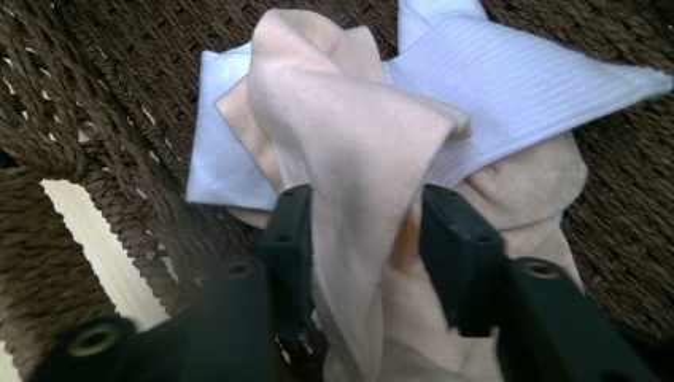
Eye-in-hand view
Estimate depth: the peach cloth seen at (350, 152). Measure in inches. 3.6
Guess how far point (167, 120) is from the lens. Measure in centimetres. 19.3
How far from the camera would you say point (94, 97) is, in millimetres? 158
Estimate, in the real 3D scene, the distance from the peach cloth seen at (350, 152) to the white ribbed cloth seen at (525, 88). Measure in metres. 0.090
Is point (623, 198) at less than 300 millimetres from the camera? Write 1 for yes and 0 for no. 1
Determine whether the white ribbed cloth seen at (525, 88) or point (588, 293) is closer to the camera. white ribbed cloth seen at (525, 88)
